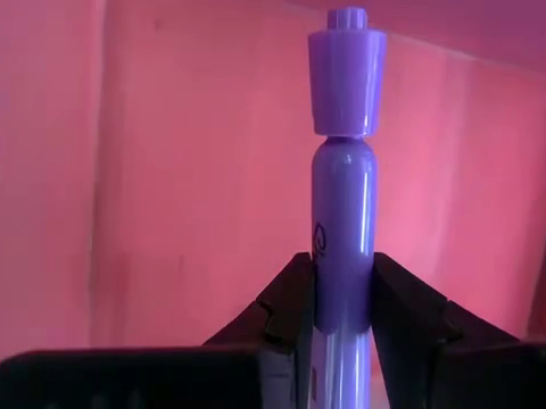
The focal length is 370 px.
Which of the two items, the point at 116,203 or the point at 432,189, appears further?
the point at 432,189

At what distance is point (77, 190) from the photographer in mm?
138

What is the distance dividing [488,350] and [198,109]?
0.126 meters

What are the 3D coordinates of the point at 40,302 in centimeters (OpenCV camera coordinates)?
(-8.4, 3.6, 14.1)

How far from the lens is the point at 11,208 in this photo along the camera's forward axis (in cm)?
13.4

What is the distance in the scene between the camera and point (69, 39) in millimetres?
129

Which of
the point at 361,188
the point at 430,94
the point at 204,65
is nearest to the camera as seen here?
the point at 361,188

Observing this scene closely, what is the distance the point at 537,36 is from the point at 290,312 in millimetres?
163

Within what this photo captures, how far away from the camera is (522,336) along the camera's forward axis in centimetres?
20.8

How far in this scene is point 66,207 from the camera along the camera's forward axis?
0.138 m

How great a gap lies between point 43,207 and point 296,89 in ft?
0.337

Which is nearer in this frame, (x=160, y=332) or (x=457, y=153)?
(x=160, y=332)

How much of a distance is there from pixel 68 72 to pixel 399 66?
0.130 metres

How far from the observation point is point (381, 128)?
162 millimetres

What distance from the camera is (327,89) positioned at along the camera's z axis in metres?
0.084

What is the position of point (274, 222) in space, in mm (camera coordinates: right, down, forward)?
(1, 8, 158)

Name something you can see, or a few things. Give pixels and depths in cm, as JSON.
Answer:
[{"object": "purple marker", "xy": [344, 194], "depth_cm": 8.4}, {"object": "pink tray", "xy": [142, 170], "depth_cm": 14.2}]

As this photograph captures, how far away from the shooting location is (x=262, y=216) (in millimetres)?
156
